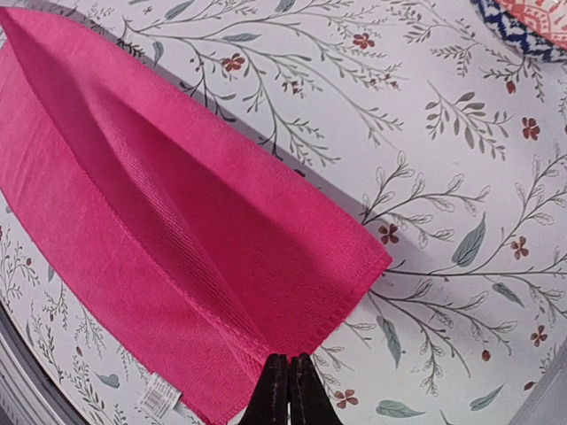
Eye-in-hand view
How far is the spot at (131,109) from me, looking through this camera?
approx. 200 mm

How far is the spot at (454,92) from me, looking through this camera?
approx. 161 mm

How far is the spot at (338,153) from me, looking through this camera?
approx. 171 mm

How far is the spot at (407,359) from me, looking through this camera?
approx. 152 mm

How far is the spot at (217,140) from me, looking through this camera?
approx. 181 mm

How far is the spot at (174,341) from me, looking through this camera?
approx. 180 mm

